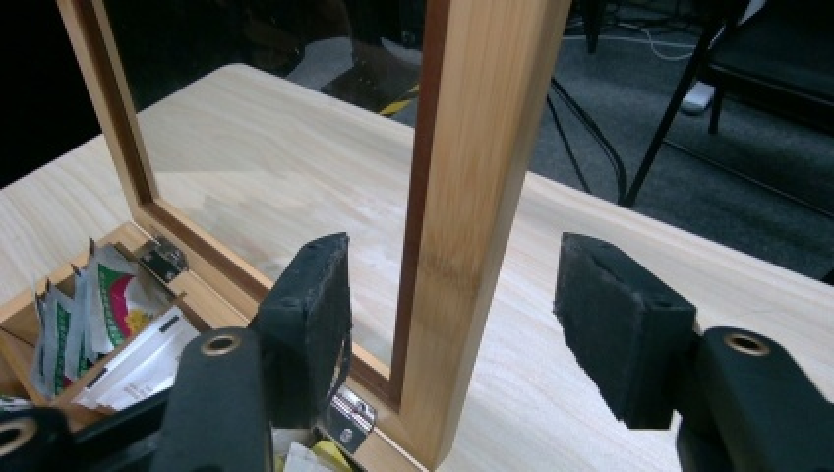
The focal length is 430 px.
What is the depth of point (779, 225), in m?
1.06
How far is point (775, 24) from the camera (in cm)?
86.1
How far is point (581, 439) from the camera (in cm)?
22.2
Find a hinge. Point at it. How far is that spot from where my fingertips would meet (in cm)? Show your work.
Where the fingertips would meet: at (450, 260), depth ≈ 11.2 cm
Hinge: at (164, 260), depth ≈ 23.6 cm
Ahead = object depth − fingertip depth = 23.6 − 11.2 = 12.4 cm
Right of the fingertips ≈ -14.9 cm
Down from the fingertips ≈ 0.7 cm
Distance = √(ahead² + right² + down²) = √(12.4² + (-14.9)² + 0.7²) = 19.4 cm
